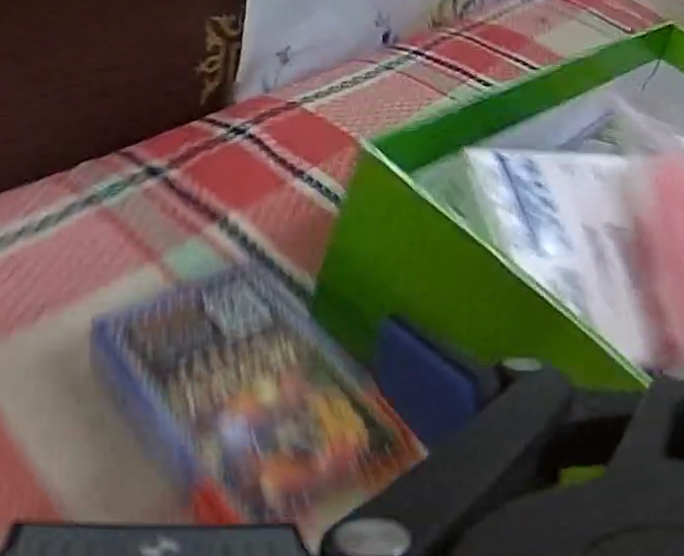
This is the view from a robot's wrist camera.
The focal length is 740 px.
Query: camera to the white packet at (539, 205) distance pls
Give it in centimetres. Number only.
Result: 21.9
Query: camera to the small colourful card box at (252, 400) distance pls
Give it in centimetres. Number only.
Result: 19.7
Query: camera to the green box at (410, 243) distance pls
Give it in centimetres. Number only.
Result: 20.2
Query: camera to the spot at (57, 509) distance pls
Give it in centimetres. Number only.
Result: 17.8
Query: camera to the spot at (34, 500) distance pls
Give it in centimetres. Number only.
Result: 17.8
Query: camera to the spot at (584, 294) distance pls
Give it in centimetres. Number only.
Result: 21.3
